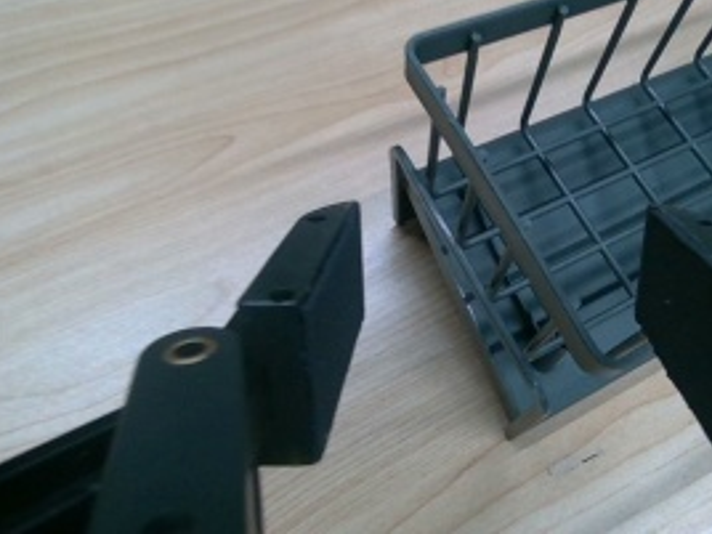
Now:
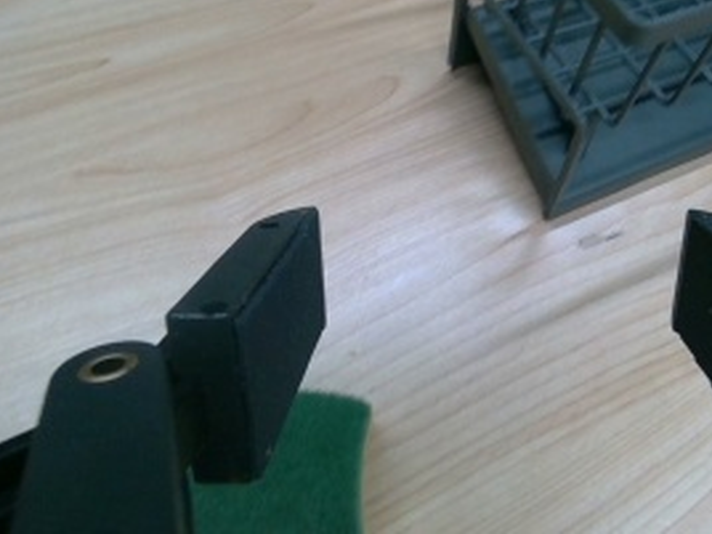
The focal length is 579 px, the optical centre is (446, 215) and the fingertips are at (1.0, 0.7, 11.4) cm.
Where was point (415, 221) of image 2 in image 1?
[349, 451]
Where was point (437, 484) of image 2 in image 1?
out of view
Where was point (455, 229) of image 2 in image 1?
[397, 460]
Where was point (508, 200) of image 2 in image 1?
[464, 413]
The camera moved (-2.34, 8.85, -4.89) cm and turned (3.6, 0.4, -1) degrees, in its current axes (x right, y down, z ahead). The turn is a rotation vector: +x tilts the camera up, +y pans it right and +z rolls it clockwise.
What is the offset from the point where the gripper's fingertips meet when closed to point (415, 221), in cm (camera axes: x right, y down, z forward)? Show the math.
Same point in image 1: (349, 451)
Lens distortion: small
Without the rotation = (349, 451) rotated by (-3.6, -0.4, 1) degrees = (337, 493)
Shift in y = 493 - 221 = 272 px
Pixels from centre = 493 - 215 = 278 px
Depth = (focal length × move down - pixels from centre × move ahead) / shift = (579 × 8.85 - 278 × (-4.89)) / 272 = (5124.15 - (-1359.42)) / 272 = 6483.57 / 272 = 23.8 cm
Right of the camera = (x - centre x) × depth / focal length = (415 - 446) × 23.8 / 579 = -1.3 cm
Down from the camera = (y - centre y) × depth / focal length = (221 - 215) × 23.8 / 579 = 0.2 cm
From the fingertips = (right, down, depth) - fingertips = (-1.3, 0.2, 23.8) - (1.0, 0.7, 11.4) = (-2.3, -0.5, 12.4) cm
Between the fingers? no
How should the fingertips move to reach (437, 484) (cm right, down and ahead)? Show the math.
Same point in image 1: out of view, so can't triangulate
Estimated depth ≈ 18.9 cm
Right of the camera = (x - centre x) × depth / focal length = (437 - 446) × 18.9 / 579 = -0.3 cm
Down from the camera = (y - centre y) × depth / focal length = (484 - 215) × 18.9 / 579 = 8.8 cm
From the fingertips = (right, down, depth) - fingertips = (-0.3, 8.8, 18.9) - (1.0, 0.7, 11.4) = (-1.3, 8.1, 7.5) cm
Between the fingers? no
